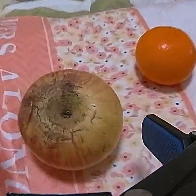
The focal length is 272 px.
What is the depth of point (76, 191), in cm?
18.4
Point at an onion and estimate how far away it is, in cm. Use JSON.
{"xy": [70, 119], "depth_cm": 16.7}
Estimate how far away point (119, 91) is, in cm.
24.4
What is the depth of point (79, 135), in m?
0.162
